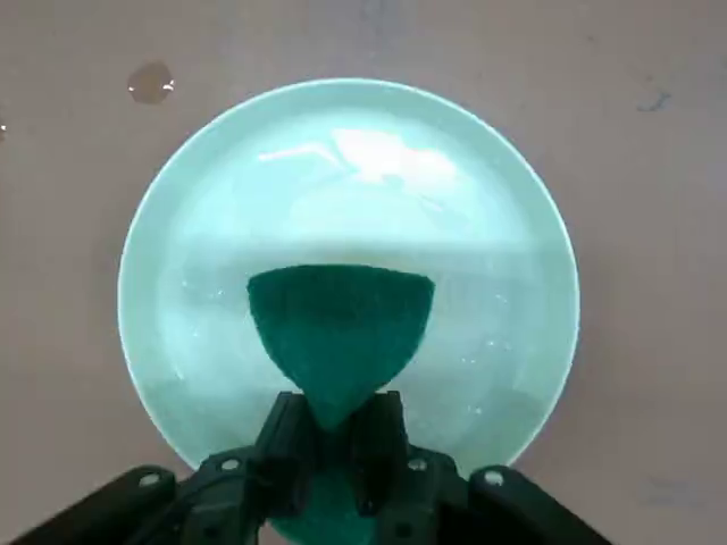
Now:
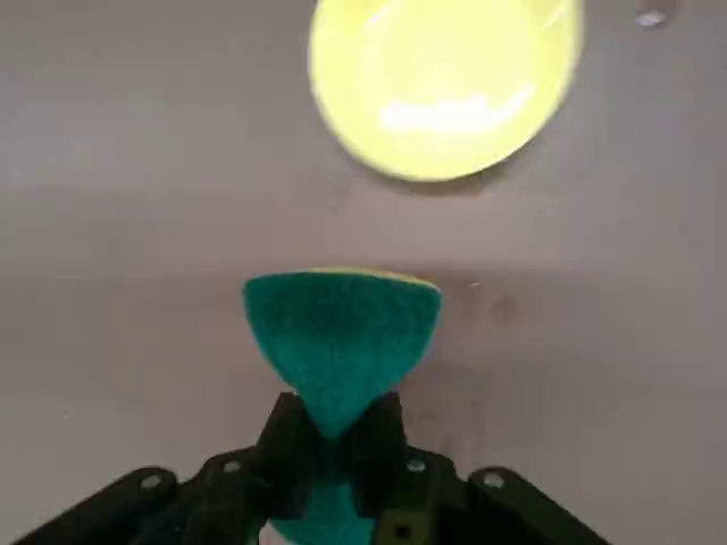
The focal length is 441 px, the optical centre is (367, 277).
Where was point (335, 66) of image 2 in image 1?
out of view
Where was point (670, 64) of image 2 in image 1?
[6, 187]
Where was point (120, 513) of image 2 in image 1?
on the gripper
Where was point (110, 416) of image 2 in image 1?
out of view
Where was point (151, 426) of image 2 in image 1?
out of view
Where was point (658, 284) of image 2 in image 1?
[33, 432]
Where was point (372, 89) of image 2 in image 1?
out of view
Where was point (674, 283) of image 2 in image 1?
[50, 431]
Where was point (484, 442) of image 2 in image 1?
out of view
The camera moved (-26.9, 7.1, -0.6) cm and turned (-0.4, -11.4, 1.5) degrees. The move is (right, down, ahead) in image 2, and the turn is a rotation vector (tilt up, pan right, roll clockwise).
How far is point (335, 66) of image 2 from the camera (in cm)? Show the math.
Same point in image 1: out of view, so can't triangulate
Estimated depth ≈ 22.0 cm
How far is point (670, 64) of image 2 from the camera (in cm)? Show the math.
Same point in image 1: (6, 187)
Lens distortion: small
With the camera's turn undone = (6, 187) rotated by (0.4, 11.4, -1.5) degrees = (131, 202)
Disparity in x = 131 - 670 = -539 px
Pixels from centre = 131 - 367 = -236 px
Depth = (focal length · move right - pixels from centre · move ahead) / disparity = (441 · (-26.9) - (-236) · (-0.6)) / (-539) = (-11862.9 - 141.6) / (-539) = -12004.5 / (-539) = 22.3 cm
